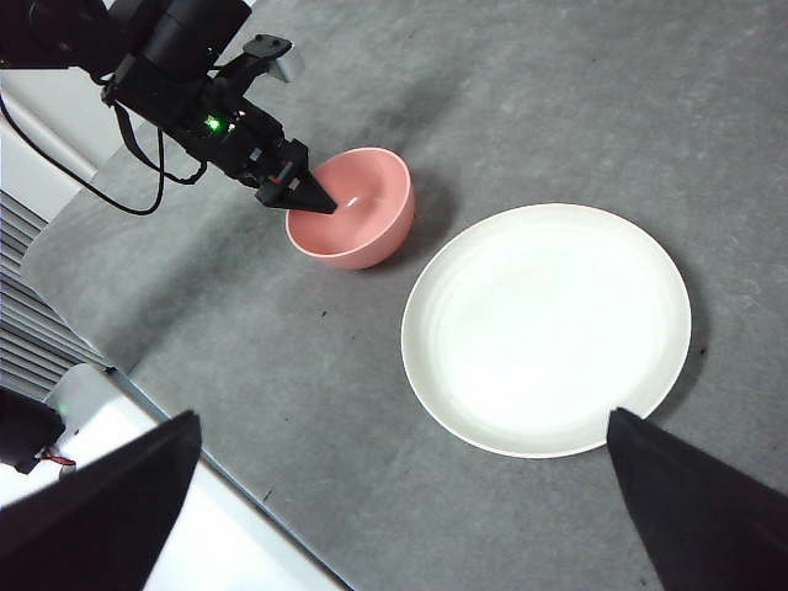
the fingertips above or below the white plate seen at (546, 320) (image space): below
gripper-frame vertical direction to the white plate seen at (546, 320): down
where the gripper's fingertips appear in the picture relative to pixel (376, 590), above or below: above
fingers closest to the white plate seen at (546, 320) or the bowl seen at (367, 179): the white plate
